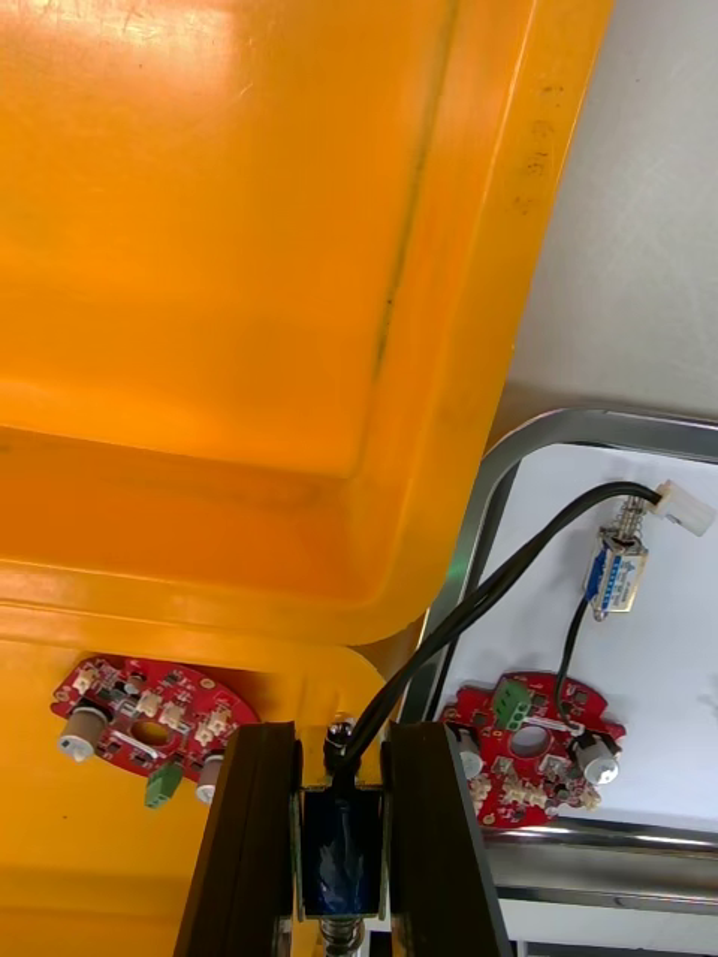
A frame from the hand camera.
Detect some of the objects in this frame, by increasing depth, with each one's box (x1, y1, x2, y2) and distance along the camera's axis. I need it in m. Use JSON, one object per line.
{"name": "yellow plastic bin", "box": [0, 0, 610, 957], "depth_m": 0.186}
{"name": "red circuit board", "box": [51, 655, 259, 782], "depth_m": 0.246}
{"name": "red circuit board", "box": [441, 671, 625, 828], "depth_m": 0.275}
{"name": "metal tray", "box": [402, 408, 718, 914], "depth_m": 0.296}

